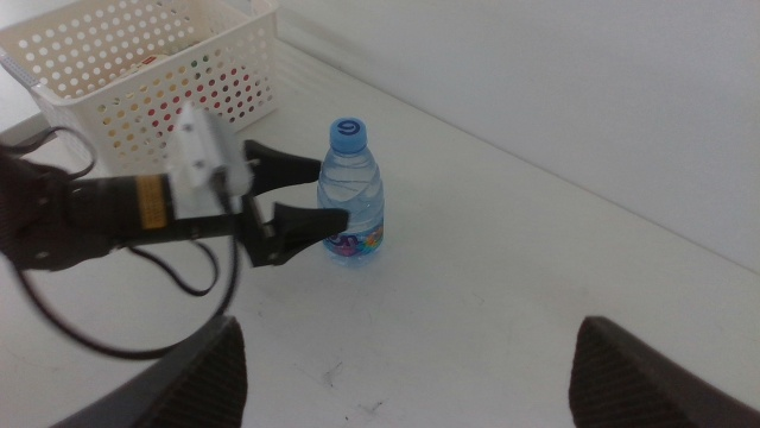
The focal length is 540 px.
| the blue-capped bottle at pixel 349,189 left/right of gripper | Left. |
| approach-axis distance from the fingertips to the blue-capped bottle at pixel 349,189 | 14.1 inches. |
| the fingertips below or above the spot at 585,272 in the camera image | Below. |
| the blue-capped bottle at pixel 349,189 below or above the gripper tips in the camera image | Above. |
